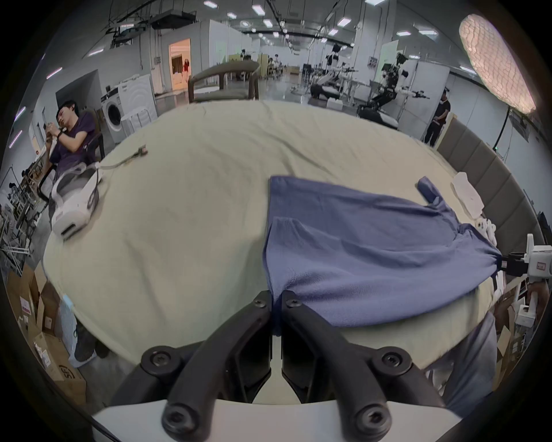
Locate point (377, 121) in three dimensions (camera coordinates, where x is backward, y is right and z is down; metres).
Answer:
(-1.881, 1.545, -1.537)

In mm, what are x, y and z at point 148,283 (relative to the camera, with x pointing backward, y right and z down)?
(-182, -190, 92)

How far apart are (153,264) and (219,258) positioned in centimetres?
11.0

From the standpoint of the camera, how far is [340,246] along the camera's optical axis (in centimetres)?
22.2

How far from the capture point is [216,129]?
0.485m

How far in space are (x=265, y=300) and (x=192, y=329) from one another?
5.84 inches

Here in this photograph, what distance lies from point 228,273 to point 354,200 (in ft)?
0.854

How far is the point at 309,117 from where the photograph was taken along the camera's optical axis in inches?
24.92

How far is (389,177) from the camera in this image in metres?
0.404

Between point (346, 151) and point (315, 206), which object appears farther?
point (346, 151)

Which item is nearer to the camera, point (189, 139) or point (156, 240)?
point (156, 240)

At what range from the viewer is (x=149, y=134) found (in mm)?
503

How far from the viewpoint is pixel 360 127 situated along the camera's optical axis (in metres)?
0.666

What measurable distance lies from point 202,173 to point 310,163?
0.260 metres

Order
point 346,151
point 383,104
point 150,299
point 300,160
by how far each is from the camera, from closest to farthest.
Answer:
point 150,299
point 300,160
point 346,151
point 383,104

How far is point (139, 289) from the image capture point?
173 mm

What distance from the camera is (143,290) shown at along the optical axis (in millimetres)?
174

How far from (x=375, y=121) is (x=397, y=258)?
267.3cm

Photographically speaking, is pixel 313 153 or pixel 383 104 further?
pixel 383 104

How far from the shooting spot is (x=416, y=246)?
229 mm

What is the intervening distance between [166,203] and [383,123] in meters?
2.866

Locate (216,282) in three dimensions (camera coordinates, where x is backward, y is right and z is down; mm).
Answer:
(-201, -81, 83)

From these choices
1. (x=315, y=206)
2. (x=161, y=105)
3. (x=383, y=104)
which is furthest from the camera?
(x=161, y=105)
